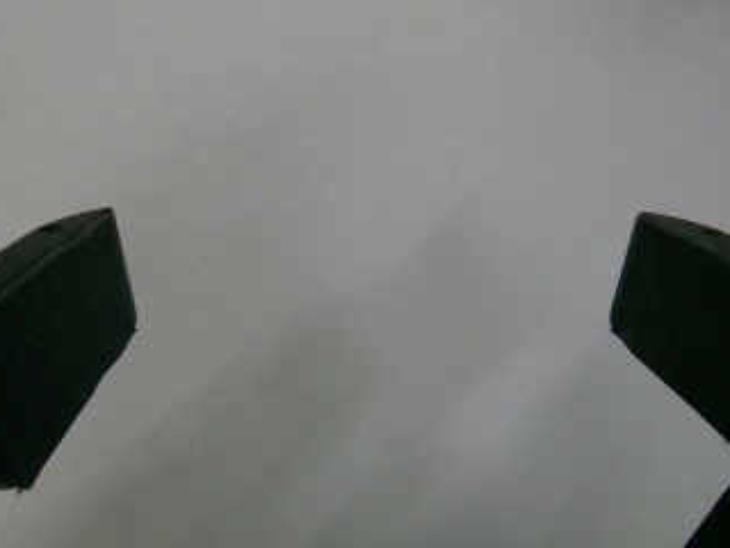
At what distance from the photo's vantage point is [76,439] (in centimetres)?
13.0

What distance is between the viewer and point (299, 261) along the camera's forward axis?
0.154 meters

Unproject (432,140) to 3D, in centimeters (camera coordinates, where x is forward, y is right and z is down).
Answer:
(17.4, 2.3, -4.7)

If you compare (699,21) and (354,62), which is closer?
(354,62)

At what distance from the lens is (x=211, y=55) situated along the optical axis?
0.179m

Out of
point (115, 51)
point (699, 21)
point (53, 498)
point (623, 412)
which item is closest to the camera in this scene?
point (53, 498)

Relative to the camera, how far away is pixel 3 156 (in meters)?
0.158

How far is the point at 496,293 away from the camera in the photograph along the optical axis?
15.5cm

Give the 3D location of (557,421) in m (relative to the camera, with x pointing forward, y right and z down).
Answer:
(0.143, 0.055, 0.042)

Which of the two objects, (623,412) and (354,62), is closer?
(623,412)

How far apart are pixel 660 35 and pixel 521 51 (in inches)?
2.32

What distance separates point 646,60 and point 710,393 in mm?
172

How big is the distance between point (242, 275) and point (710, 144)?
0.172 metres

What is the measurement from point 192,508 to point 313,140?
0.118 meters

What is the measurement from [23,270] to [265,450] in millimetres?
87

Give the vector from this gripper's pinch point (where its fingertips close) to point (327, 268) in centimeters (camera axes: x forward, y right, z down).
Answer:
(4.6, -1.2, 0.3)

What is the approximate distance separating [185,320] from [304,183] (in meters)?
0.058

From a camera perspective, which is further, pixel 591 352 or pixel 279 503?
pixel 591 352

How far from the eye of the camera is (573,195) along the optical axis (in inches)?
6.71

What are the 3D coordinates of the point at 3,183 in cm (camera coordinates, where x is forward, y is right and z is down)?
(15.4, -11.7, -2.9)

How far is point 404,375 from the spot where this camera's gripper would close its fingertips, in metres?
0.051

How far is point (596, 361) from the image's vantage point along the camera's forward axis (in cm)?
15.0

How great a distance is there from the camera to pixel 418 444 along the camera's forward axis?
5.41 inches

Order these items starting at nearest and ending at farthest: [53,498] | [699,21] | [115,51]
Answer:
1. [53,498]
2. [115,51]
3. [699,21]

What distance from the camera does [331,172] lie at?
0.166m

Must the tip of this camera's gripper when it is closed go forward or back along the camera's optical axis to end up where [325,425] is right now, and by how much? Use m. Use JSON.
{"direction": "forward", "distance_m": 0.029}

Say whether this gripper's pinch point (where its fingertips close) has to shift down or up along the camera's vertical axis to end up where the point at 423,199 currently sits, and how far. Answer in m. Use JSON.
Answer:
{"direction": "up", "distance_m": 0.020}
